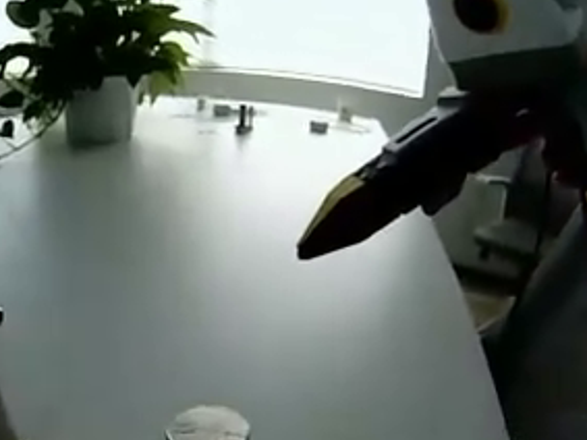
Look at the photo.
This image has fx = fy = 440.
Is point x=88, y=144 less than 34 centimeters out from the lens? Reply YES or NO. NO
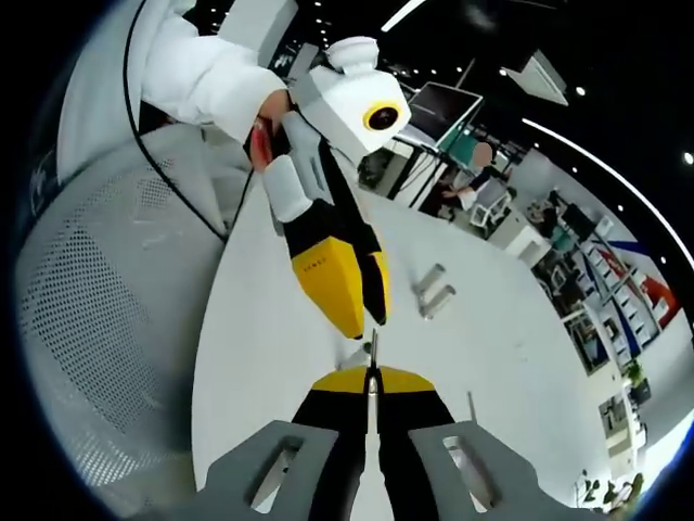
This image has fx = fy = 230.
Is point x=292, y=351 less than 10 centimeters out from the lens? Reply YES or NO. NO
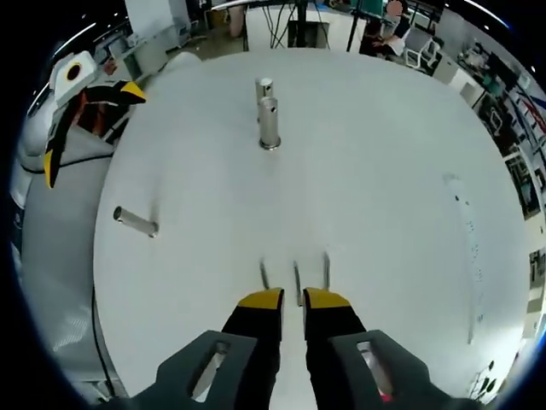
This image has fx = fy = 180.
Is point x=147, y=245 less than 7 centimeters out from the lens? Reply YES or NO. NO
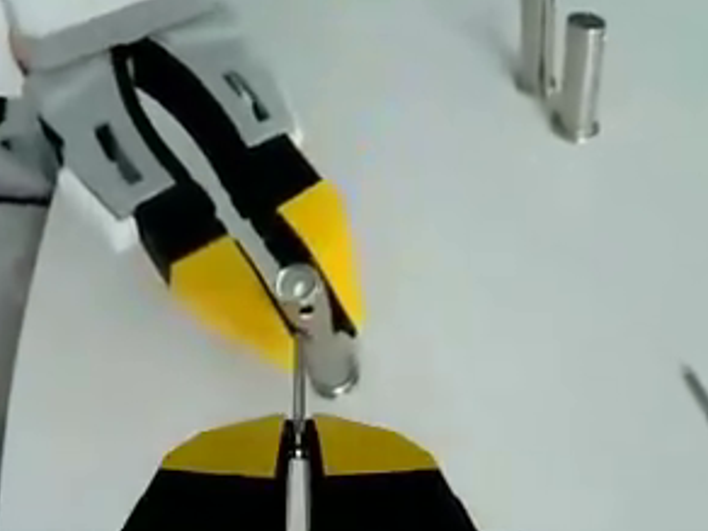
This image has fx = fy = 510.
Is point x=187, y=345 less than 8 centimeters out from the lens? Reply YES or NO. NO
